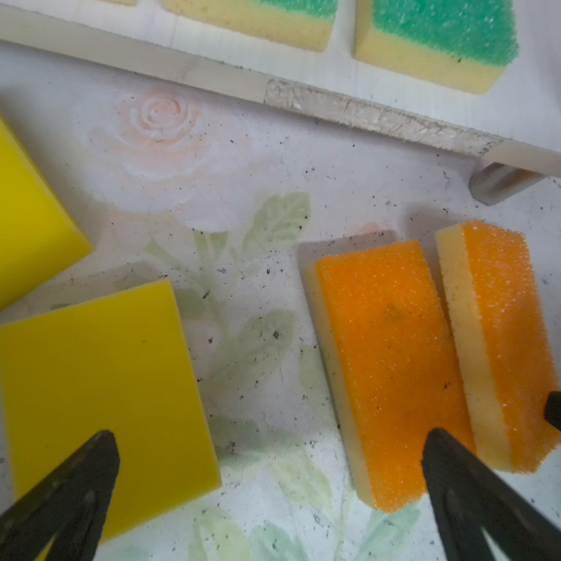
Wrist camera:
Query: To check whether a tray fits between them, you run a ruler from the yellow sponge at column 92, row 363 toward the orange sponge at column 382, row 326. Which way in the picture does it point, right or left?
Result: right
Query: Cropping steadily from the left border, which object starts losing pixels first: the yellow sponge at column 92, row 363 or the orange sponge at column 382, row 326?
Result: the yellow sponge
